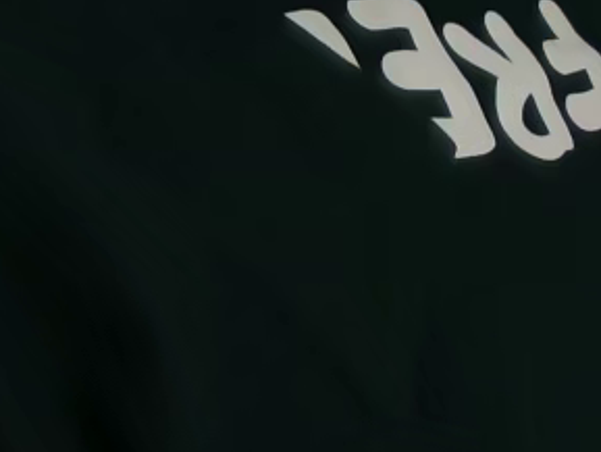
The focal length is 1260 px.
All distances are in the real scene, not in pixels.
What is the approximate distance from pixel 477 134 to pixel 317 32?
0.181 ft

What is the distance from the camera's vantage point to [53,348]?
230mm

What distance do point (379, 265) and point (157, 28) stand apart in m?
0.076

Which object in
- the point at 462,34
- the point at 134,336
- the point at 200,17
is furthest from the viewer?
the point at 462,34

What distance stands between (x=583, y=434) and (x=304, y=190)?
9.2 cm

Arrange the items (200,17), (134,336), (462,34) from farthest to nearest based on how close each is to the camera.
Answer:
(462,34) > (200,17) > (134,336)

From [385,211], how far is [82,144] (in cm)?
8.8

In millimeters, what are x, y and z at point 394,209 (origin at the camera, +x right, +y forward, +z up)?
(23, 315, 4)

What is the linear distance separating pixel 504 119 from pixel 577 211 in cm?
3.3

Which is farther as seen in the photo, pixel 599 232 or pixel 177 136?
pixel 599 232

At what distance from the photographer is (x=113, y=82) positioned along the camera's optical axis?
0.912 ft

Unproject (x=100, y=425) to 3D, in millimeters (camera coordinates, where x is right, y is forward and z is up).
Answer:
(-36, 227, -36)

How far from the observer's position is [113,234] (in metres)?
0.243

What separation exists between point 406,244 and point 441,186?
0.093ft

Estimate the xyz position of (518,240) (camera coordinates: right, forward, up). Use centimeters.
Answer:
(5.7, 34.2, -0.4)

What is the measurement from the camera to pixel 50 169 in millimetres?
244

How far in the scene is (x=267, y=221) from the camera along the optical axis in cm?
28.3

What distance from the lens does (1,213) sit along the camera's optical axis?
0.770 ft

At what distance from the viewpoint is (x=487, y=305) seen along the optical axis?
32.0 cm

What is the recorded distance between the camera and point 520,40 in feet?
1.290

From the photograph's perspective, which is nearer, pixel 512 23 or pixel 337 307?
pixel 337 307

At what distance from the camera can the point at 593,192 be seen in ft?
1.238

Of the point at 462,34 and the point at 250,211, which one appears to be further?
the point at 462,34
